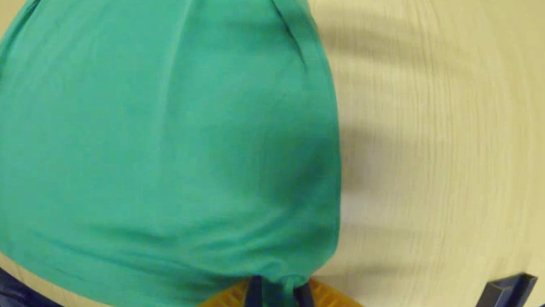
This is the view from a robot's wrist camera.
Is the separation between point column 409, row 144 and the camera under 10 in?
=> yes
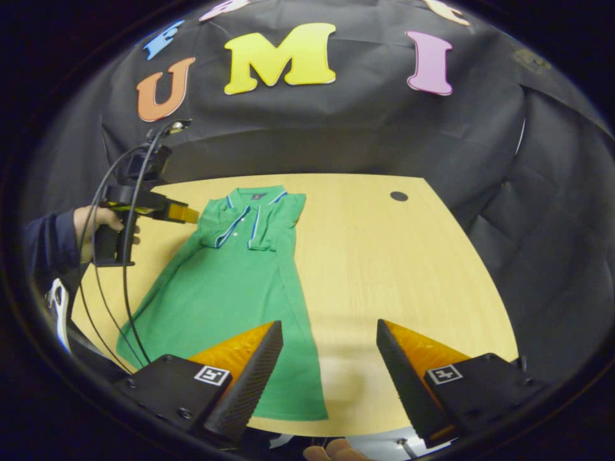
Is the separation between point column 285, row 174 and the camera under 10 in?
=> no
